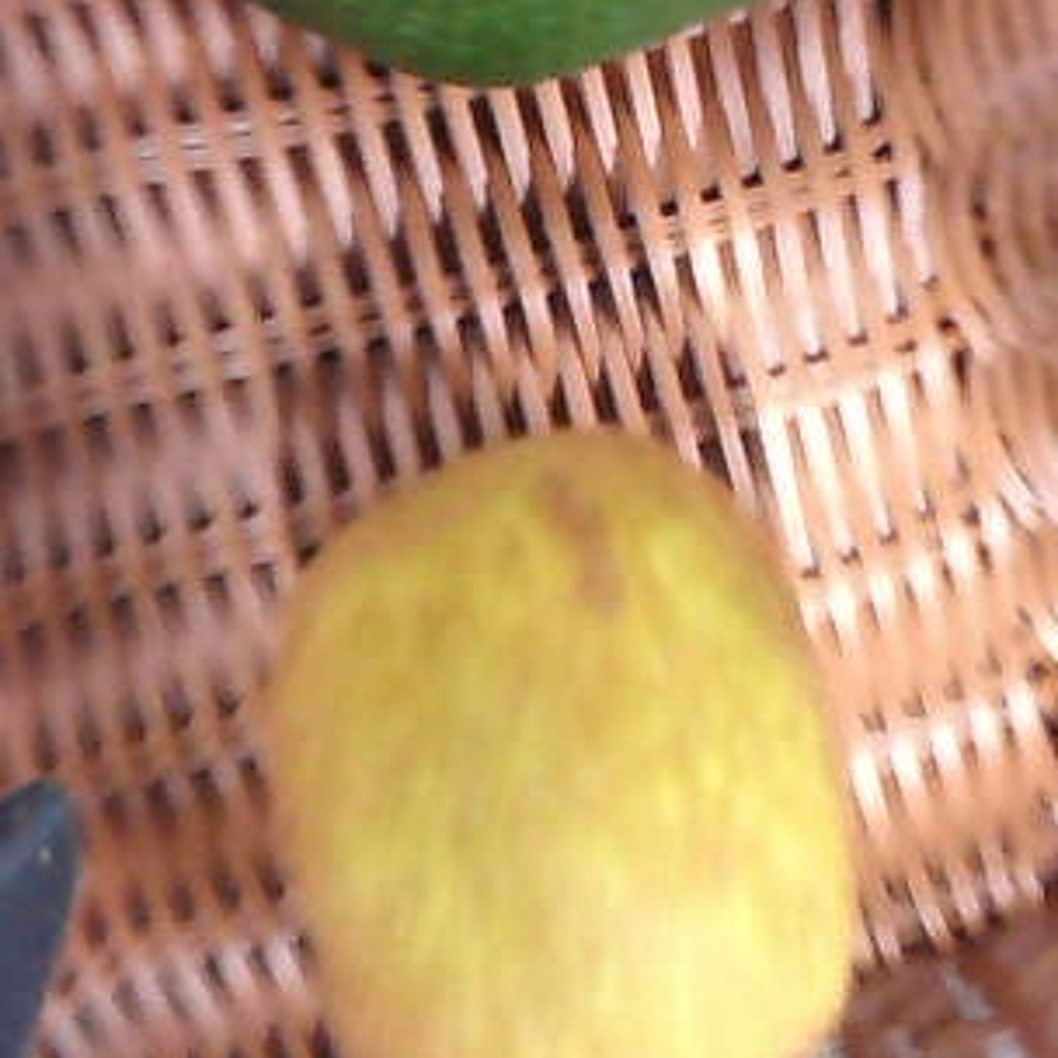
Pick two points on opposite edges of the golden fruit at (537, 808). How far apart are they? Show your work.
Physical size ≈ 5.5 cm
Opposite edges: (288, 871), (838, 733)
Size in the image = √((838 − 288)² + (871 − 733)²) = 567 px
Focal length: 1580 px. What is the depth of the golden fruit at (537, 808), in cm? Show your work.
Depth = focal length × physical size / size in the image = 1580 × 5.5 / 567 = 15.3 cm
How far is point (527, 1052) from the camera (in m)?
0.142
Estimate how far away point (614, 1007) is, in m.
0.141
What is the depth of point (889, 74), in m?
0.178
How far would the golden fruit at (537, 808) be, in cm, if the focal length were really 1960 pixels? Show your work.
Depth = focal length × physical size / size in the image = 1960 × 5.5 / 567 = 19.0 cm
